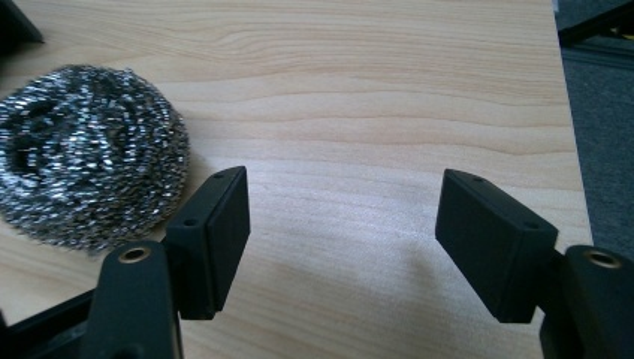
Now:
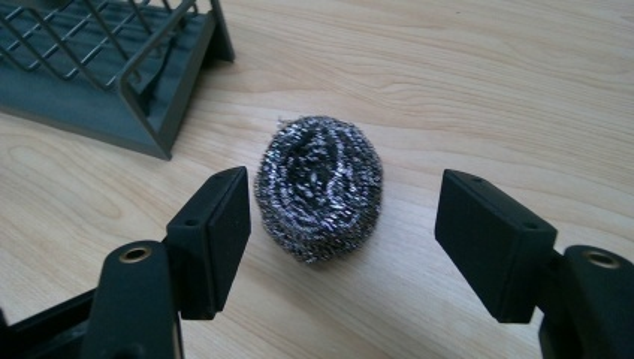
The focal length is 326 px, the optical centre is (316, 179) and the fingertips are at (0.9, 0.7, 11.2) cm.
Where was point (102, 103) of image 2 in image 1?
out of view
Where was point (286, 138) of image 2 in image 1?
[20, 99]
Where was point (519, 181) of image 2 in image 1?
[369, 110]
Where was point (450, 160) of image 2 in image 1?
[293, 103]
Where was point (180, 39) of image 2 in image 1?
out of view
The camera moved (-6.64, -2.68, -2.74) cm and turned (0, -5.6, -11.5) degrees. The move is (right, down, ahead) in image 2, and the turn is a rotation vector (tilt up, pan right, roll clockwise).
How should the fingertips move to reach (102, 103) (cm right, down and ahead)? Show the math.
Match in image 1: out of view, so can't triangulate
Estimated depth ~ 19.5 cm
Right of the camera = (x - centre x) * depth / focal length = (102 - 316) * 19.5 / 326 = -12.8 cm
Down from the camera = (y - centre y) * depth / focal length = (103 - 179) * 19.5 / 326 = -4.5 cm
Offset = (right, down, depth) - fingertips = (-12.8, -4.5, 19.5) - (0.9, 0.7, 11.2) = (-13.7, -5.2, 8.3) cm
If I closed now, would that point be between the fingertips? no
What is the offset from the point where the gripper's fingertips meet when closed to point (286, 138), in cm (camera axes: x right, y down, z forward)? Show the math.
Match in image 1: (20, 99)
Lens distortion: small
Without the rotation = (20, 99) rotated by (0, 5.6, 11.5) degrees = (93, 55)
Shift in x = 93 - 286 = -193 px
Pixels from centre = 93 - 316 = -223 px
Depth = (focal length * move right - pixels from centre * move ahead) / shift = (326 * (-6.64) - (-223) * (-2.74)) / (-193) = (-2164.64 - 611.02) / (-193) = -2775.66 / (-193) = 14.4 cm
Right of the camera = (x - centre x) * depth / focal length = (286 - 316) * 14.4 / 326 = -1.3 cm
Down from the camera = (y - centre y) * depth / focal length = (138 - 179) * 14.4 / 326 = -1.8 cm
Offset = (right, down, depth) - fingertips = (-1.3, -1.8, 14.4) - (0.9, 0.7, 11.2) = (-2.2, -2.5, 3.2) cm
If I closed now, would that point be between the fingertips? no
